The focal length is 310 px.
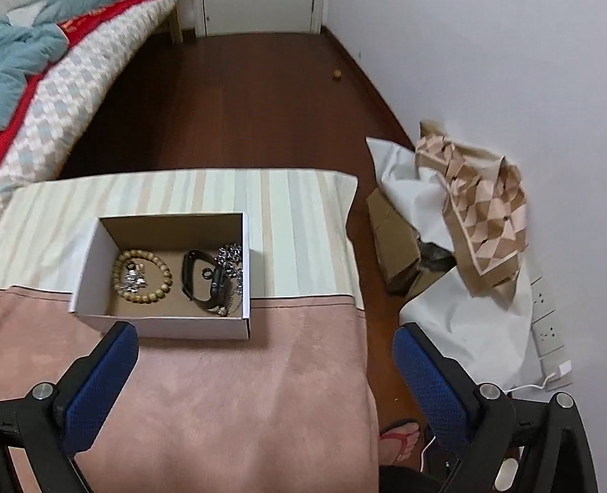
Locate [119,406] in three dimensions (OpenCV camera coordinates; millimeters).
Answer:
(-192, 177, 258)

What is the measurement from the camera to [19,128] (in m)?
0.434

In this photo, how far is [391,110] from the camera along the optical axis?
1.288 meters

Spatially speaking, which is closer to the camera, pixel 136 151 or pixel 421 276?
pixel 421 276

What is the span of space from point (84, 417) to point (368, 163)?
123.3cm

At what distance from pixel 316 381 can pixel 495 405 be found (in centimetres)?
26.6

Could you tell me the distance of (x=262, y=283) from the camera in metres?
0.363

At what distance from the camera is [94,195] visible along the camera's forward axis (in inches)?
15.76

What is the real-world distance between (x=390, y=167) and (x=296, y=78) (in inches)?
39.21

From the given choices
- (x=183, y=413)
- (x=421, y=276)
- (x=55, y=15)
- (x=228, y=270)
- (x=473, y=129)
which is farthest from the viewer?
(x=55, y=15)

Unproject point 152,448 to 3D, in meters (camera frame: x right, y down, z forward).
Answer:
(-0.147, 0.212, 0.242)

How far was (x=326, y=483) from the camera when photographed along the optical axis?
0.249 meters

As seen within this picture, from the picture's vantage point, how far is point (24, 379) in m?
0.239

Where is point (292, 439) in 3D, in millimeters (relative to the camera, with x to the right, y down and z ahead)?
(-6, 197, 273)

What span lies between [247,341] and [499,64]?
86.8 centimetres

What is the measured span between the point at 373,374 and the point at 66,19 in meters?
2.197

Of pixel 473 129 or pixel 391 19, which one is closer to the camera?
pixel 473 129

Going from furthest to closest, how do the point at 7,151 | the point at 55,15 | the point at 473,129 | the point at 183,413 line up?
the point at 55,15 > the point at 473,129 > the point at 7,151 > the point at 183,413

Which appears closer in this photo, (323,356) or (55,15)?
(323,356)

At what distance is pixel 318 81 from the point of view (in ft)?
4.991

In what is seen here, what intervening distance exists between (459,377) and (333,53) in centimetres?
217.1

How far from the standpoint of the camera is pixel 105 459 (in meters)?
0.221

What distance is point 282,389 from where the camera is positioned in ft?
0.987
